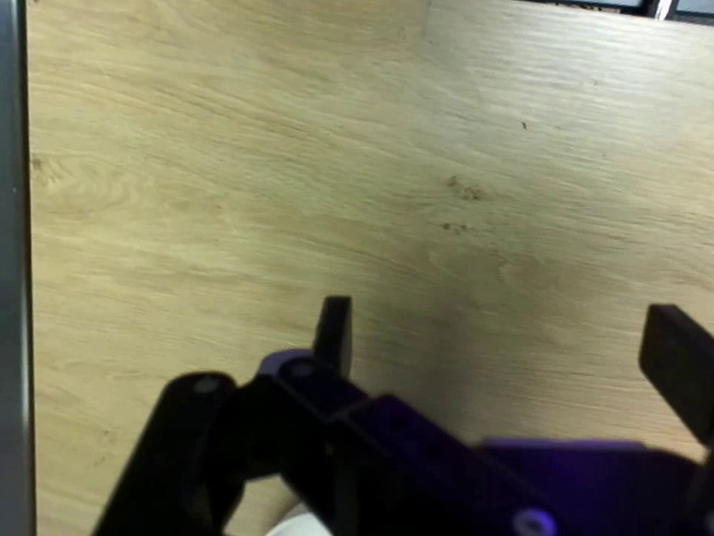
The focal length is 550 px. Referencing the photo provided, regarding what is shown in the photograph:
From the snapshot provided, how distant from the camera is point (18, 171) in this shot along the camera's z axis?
0.436m

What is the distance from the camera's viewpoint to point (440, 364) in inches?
15.08

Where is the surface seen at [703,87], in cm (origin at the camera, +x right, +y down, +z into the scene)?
(19.4, -10.1, 29.6)

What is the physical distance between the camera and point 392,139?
1.156ft

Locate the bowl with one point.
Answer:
(297, 525)

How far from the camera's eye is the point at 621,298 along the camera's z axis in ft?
1.112

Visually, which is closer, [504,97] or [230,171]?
[504,97]

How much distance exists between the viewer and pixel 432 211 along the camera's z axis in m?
0.356

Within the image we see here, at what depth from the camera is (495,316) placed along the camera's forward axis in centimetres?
36.4

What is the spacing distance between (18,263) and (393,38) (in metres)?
0.349

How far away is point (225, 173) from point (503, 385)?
0.803 feet

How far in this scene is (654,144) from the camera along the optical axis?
310 millimetres

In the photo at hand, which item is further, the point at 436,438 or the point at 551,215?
the point at 551,215

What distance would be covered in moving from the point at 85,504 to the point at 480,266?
0.420 meters

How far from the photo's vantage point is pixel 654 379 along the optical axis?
148 mm

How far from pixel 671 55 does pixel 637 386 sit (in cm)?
20.5

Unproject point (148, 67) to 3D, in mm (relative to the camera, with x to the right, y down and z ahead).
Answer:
(-144, -139, 385)

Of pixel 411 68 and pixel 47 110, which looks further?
pixel 47 110
